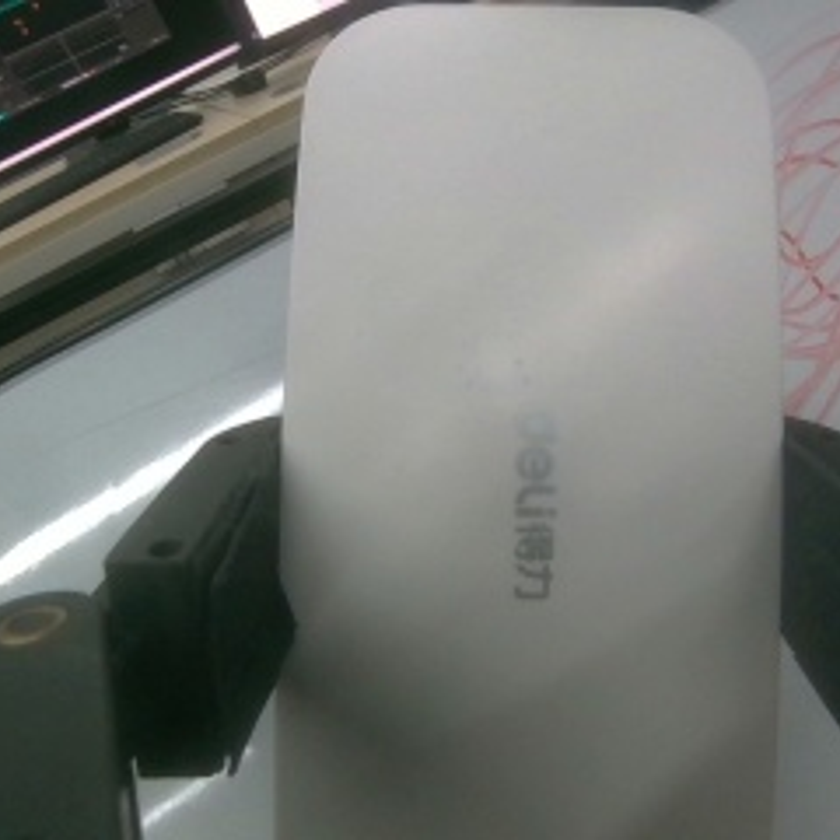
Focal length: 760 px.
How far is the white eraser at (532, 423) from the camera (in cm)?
9.2
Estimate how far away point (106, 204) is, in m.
1.18
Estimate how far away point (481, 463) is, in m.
0.09
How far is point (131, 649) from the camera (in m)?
0.07
